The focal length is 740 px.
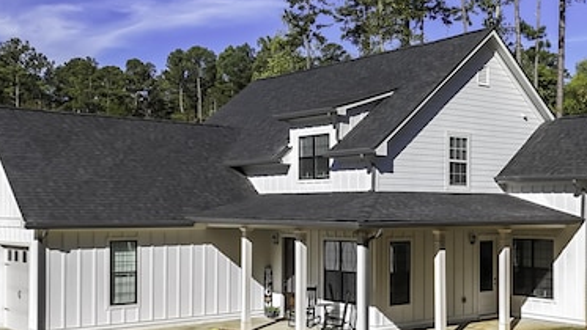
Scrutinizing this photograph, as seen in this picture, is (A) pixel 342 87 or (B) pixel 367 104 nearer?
(B) pixel 367 104

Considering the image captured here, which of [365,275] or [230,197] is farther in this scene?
[230,197]

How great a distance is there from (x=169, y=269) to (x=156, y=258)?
1.52 feet

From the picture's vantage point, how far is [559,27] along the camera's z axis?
3695 cm

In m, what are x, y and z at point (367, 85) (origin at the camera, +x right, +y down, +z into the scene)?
(2.15, -2.31, 21.50)

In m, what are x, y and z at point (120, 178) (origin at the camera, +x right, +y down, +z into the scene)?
(-4.59, 0.37, 20.38)

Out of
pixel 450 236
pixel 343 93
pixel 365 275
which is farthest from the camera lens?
pixel 343 93

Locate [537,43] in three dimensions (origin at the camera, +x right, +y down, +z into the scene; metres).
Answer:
(13.89, -6.98, 41.34)

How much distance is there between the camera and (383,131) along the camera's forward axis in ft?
57.8

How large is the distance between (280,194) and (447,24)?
25.6 m

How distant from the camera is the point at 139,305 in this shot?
1894 centimetres

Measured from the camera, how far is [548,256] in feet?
61.7

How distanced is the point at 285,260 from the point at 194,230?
2622 millimetres

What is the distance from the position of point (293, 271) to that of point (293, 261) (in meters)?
0.26

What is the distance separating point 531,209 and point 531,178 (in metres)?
0.95

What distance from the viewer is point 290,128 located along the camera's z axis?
2076cm

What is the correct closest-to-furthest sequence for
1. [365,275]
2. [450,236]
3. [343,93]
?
1. [365,275]
2. [450,236]
3. [343,93]

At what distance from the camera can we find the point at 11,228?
19.1m

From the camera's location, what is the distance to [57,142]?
20818mm

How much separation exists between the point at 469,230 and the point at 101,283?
30.6 ft

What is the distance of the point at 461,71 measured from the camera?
1931 cm

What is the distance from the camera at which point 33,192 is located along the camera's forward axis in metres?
18.3

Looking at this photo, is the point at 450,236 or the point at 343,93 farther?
the point at 343,93
